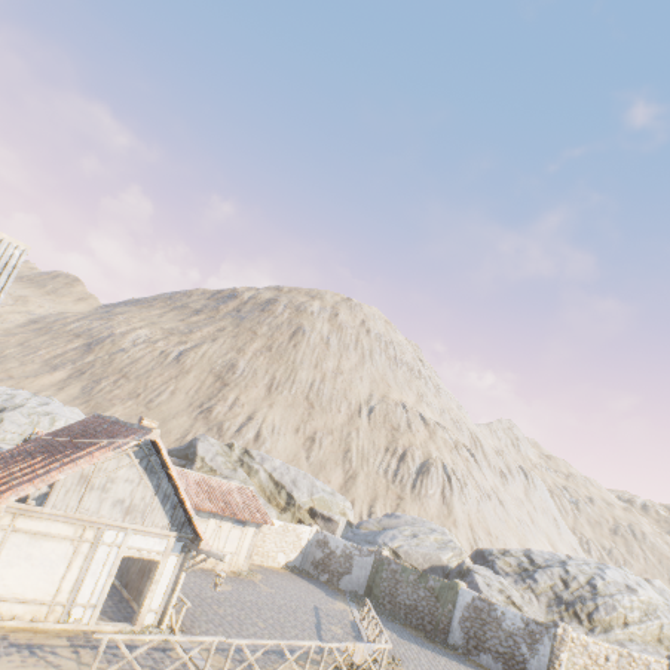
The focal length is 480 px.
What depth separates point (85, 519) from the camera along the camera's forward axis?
46.7 ft

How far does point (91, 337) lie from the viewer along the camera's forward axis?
80.9 meters

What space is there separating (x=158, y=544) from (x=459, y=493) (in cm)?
5209

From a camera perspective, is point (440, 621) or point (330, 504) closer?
point (440, 621)

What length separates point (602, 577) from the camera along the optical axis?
1147 inches

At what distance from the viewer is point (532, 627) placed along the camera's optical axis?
67.5 ft

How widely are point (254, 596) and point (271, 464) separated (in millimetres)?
16809

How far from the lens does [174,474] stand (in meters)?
15.0

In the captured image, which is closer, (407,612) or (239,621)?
(239,621)

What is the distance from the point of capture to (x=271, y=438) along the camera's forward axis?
199ft

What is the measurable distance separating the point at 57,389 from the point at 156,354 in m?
14.5

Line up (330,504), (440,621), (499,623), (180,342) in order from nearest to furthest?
(499,623) → (440,621) → (330,504) → (180,342)

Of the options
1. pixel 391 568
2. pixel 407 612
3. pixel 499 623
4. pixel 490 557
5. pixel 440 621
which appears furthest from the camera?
pixel 490 557

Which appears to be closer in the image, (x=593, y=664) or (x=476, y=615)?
(x=593, y=664)

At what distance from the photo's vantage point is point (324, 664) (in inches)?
636

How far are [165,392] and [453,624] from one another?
5149 cm

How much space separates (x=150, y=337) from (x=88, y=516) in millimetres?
70207

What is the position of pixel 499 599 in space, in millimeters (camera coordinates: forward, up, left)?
(25116, -15298, -9488)

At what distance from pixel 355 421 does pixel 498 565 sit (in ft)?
134

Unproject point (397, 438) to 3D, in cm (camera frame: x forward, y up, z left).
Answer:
(6903, -1593, -951)

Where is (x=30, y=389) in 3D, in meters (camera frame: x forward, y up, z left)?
(63.28, -7.50, 37.69)

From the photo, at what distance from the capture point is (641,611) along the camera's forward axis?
1045 inches

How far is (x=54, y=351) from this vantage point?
75018 millimetres
